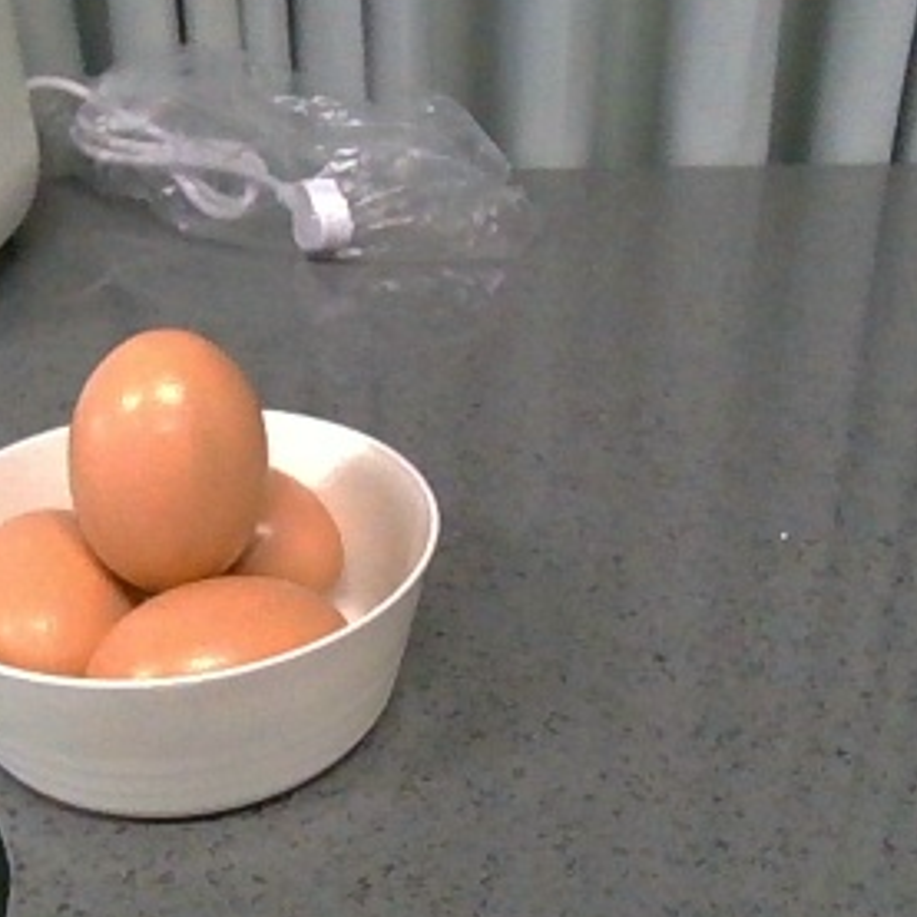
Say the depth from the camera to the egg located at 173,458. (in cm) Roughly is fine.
27 cm

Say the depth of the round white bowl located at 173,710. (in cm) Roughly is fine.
25 cm

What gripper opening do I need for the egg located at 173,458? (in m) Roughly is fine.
0.04 m

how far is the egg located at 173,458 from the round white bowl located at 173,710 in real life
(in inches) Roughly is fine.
2 in

